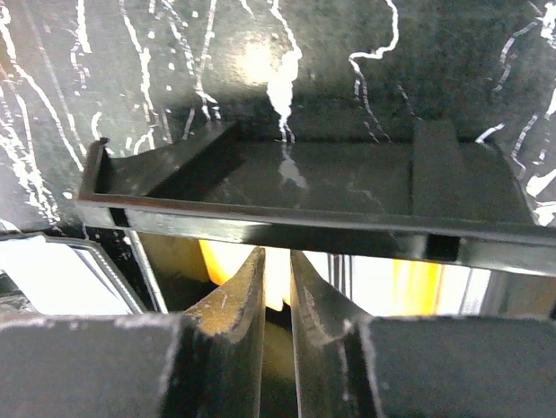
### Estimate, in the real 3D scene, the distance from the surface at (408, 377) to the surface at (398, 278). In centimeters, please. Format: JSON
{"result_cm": 11.3}

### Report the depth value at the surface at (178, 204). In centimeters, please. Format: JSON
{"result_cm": 9.8}

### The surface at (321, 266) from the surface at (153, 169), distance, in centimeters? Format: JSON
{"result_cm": 7.8}

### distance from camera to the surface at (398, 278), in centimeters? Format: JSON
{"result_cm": 13.7}

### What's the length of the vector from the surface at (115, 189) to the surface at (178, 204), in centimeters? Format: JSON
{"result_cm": 3.4}

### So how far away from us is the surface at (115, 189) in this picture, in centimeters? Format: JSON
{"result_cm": 11.9}

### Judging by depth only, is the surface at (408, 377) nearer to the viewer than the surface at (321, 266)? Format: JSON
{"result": true}

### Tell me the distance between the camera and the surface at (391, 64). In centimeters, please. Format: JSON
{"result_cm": 13.2}

